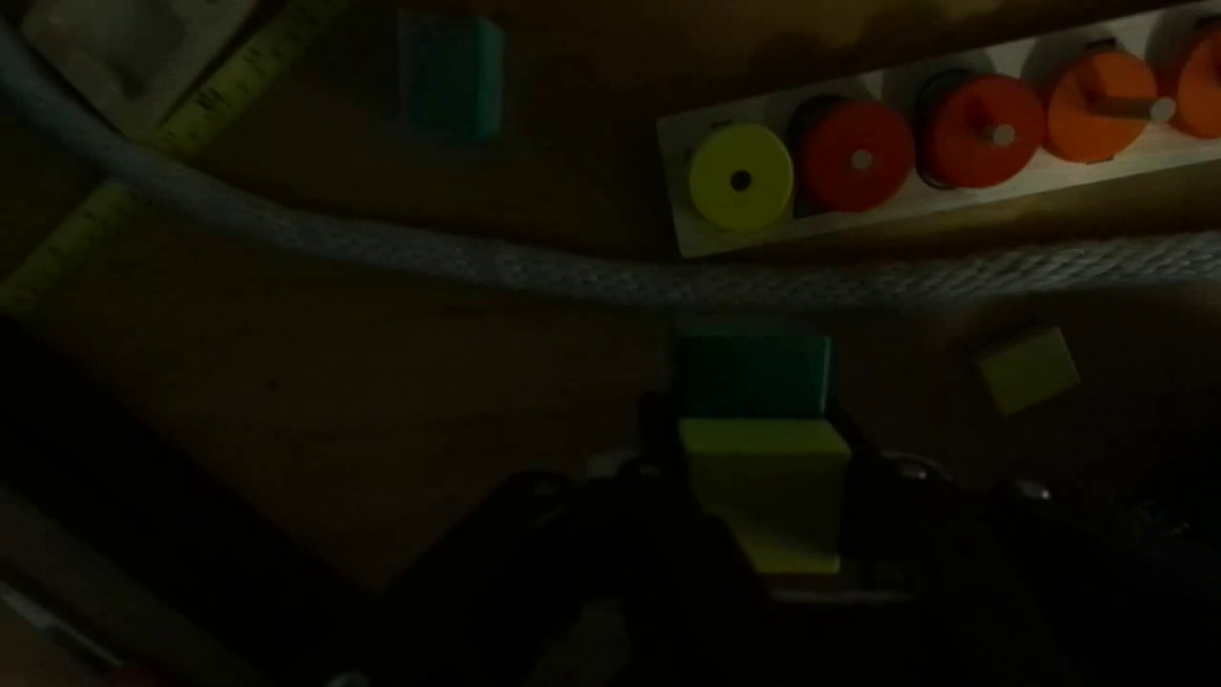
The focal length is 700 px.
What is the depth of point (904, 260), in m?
0.28
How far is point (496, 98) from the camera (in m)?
0.25
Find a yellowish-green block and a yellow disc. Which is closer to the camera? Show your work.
Yellowish-green block: pixel (1027, 368), depth: about 28.4 cm
Yellow disc: pixel (739, 179), depth: about 24.8 cm
Depths: 24.8 < 28.4
Closer to the camera: yellow disc
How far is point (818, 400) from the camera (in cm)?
15.4
